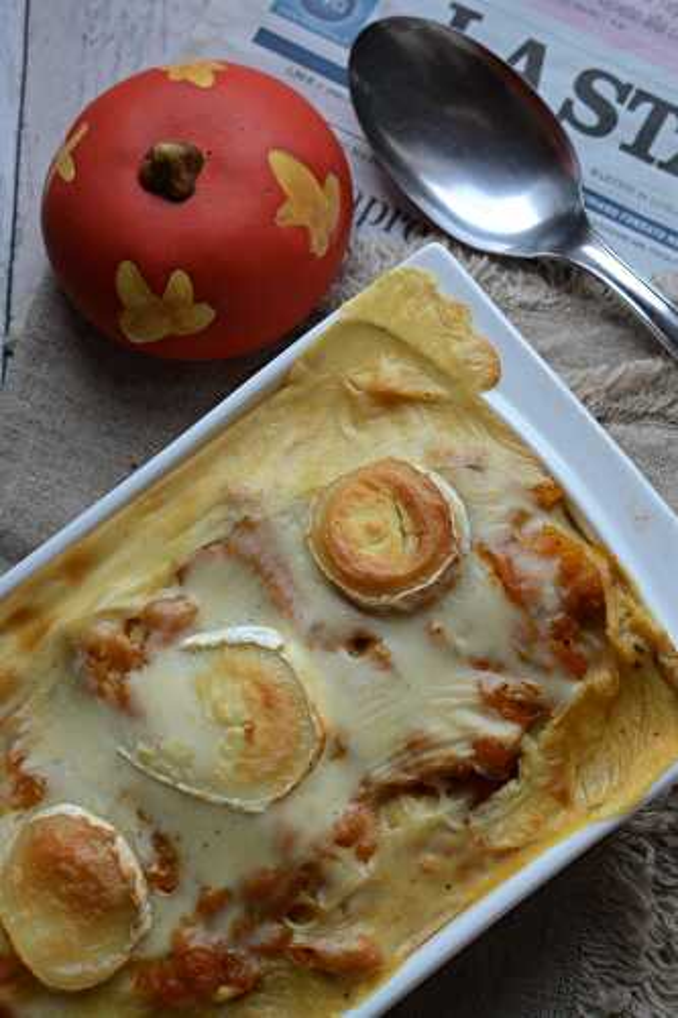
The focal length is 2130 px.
In reality, the round cheese slice at (224, 721) is 4 cm wide.
The range from the camera to the round cheese slice at (224, 721) is 47 cm.
